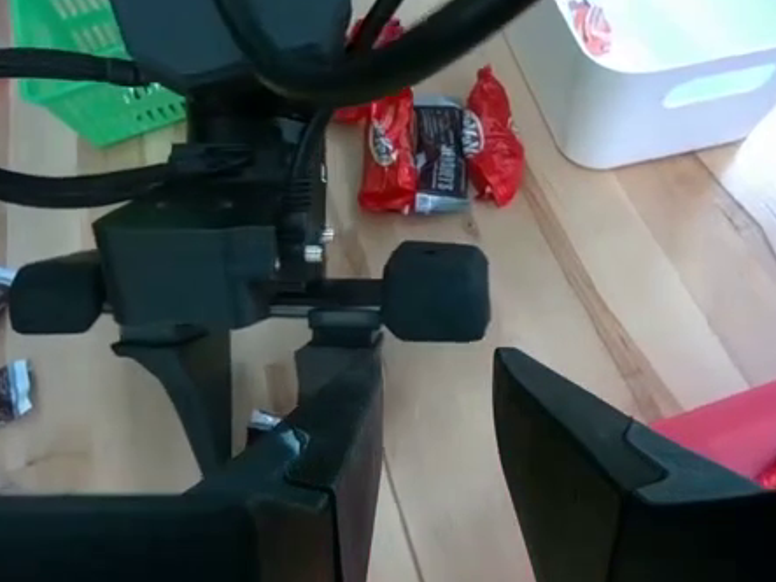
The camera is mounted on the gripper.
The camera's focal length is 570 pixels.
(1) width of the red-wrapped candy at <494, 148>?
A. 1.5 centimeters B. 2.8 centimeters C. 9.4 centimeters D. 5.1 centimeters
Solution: B. 2.8 centimeters
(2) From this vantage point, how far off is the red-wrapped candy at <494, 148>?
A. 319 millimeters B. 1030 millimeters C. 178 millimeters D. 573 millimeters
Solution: A. 319 millimeters
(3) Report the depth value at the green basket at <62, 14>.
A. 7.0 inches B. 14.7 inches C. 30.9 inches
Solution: B. 14.7 inches
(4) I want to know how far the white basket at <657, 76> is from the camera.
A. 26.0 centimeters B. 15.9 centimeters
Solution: A. 26.0 centimeters
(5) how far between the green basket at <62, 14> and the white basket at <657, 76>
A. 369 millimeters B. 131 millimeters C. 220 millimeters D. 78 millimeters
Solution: A. 369 millimeters
